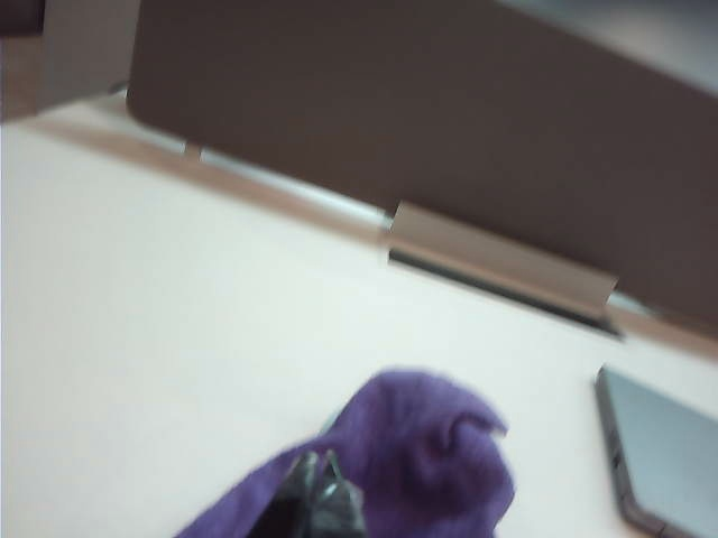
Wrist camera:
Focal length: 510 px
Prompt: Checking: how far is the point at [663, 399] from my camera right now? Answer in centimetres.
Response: 57.9 centimetres

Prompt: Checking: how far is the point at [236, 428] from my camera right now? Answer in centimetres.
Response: 35.5 centimetres

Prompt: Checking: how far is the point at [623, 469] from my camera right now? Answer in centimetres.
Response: 44.5 centimetres

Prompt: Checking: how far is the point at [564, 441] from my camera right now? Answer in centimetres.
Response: 47.8 centimetres

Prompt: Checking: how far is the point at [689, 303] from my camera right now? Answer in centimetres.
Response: 87.3 centimetres

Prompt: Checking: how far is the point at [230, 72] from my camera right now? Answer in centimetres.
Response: 73.6 centimetres

